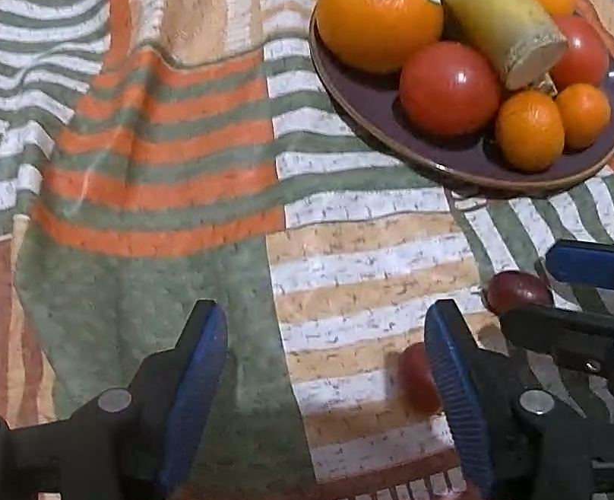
Question: From this vantage point, how far off is the spot at [180, 239]?
Answer: Depth: 19.6 cm.

Question: Let me check the distance from the spot at [280, 312] to the spot at [416, 158].
Answer: Around 9.0 cm, point to point.

Question: How much is the distance from the spot at [134, 116] to the spot at [542, 257]?
Answer: Somewhere around 19.8 cm.

Question: Tell me how far into the scene the spot at [280, 312] sits, measured from the camera.
Answer: Its depth is about 17.7 cm.

Question: What is the distance between the camera and the spot at [549, 400]?
Answer: Depth: 7.7 cm.

